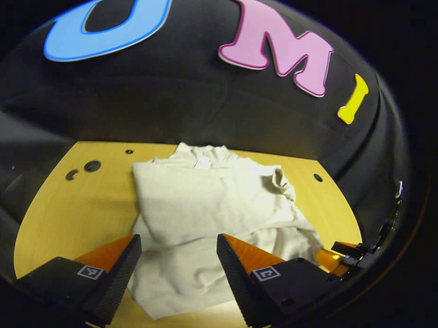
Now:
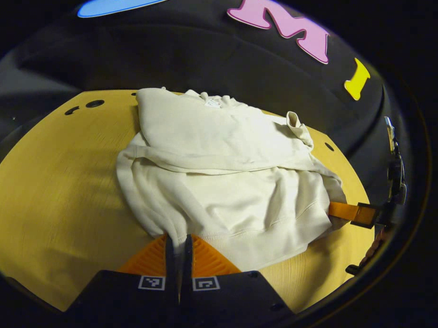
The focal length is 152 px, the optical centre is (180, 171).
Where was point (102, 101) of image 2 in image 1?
[99, 163]
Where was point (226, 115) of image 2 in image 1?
[216, 179]
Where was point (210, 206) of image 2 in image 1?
[201, 273]
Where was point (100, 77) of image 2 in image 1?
[92, 130]
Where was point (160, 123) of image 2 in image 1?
[157, 203]
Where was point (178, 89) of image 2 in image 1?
[170, 142]
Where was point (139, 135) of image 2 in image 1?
[140, 218]
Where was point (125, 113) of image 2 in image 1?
[123, 181]
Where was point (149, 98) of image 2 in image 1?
[144, 173]
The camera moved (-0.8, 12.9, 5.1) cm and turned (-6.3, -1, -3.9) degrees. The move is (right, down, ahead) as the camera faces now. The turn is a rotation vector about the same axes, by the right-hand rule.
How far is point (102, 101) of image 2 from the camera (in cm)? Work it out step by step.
Same point in image 1: (99, 163)
Lens distortion: too large to triangulate
Estimated depth ≈ 34.2 cm
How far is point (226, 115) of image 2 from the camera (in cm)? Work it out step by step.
Same point in image 1: (216, 179)
Lens distortion: too large to triangulate
Estimated depth ≈ 31.3 cm
